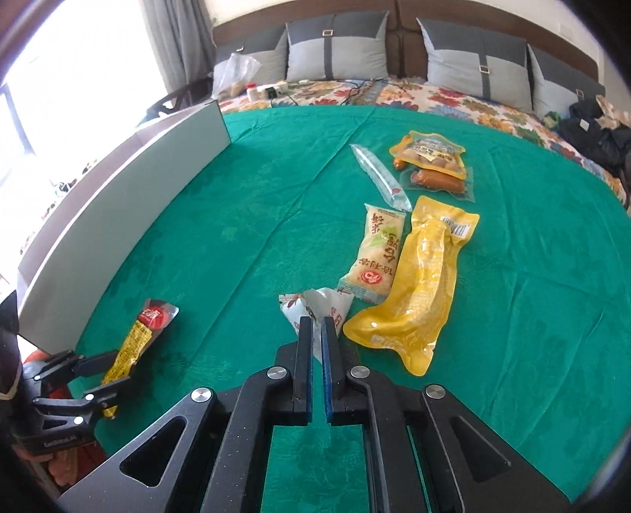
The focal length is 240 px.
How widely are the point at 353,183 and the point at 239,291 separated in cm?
17.5

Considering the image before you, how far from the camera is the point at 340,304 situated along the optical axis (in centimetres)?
15.5

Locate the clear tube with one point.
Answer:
(379, 178)

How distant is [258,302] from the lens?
0.639ft

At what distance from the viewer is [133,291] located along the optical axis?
0.23 metres

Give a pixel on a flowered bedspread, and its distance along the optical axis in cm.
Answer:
(454, 99), 69.2 cm

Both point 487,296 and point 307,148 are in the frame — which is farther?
point 307,148

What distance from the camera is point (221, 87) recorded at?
3.650 feet

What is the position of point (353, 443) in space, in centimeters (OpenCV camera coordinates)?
(2.5, 11.3, 11.9)

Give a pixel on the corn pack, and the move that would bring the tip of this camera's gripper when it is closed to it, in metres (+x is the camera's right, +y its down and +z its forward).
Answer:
(418, 288), offset (0.072, -0.018, 0.027)

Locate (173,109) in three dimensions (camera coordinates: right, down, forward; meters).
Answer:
(-0.944, -1.028, 1.207)

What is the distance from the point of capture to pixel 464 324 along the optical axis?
152 mm

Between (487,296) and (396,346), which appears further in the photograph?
(487,296)

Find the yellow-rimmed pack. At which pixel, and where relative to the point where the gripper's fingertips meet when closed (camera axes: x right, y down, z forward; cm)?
(428, 150), offset (13.5, -16.8, 11.4)

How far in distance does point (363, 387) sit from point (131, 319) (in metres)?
0.25

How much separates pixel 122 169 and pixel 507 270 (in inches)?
18.08

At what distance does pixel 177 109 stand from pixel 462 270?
5.980ft

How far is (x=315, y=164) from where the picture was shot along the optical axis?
314 mm

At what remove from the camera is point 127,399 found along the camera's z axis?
0.15 meters

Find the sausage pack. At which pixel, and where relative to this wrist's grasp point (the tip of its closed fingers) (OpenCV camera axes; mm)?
[438,180], offset (139, -128, 107)

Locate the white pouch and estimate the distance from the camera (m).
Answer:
(316,306), 0.149 m

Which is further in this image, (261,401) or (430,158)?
(430,158)

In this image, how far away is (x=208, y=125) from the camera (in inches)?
14.36
